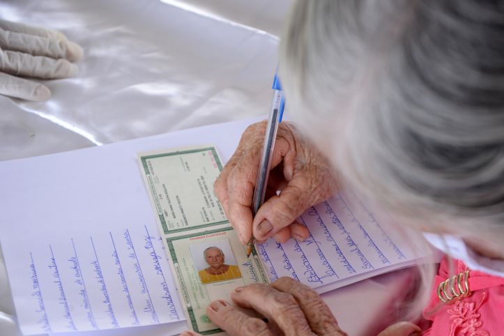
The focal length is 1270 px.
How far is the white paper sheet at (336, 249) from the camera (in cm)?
98.3
